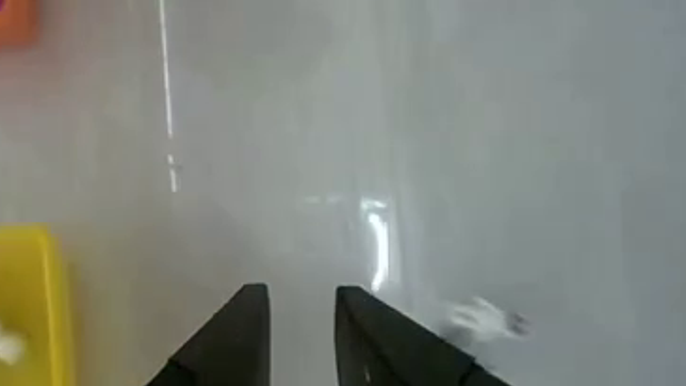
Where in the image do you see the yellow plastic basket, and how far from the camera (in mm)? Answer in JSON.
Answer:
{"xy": [27, 379], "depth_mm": 255}

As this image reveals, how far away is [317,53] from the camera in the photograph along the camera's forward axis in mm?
292

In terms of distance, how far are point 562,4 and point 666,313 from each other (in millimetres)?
152

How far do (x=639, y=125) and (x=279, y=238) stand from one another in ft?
0.581

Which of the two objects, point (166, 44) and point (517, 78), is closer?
point (166, 44)

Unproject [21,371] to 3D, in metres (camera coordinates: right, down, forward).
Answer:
(-0.145, 0.081, 0.255)

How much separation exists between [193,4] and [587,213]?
0.209 m

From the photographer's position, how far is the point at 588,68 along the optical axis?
309 millimetres

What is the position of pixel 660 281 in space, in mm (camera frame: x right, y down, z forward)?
(143, 41, 303)

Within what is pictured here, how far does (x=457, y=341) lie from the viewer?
286mm

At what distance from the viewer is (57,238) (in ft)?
0.873

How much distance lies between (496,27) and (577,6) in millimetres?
40

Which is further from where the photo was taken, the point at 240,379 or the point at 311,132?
the point at 311,132

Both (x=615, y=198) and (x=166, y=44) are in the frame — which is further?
(x=615, y=198)

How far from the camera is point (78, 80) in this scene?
275 millimetres

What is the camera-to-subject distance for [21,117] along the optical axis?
0.883 feet

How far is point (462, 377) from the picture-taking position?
0.074m

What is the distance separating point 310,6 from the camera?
0.294 m
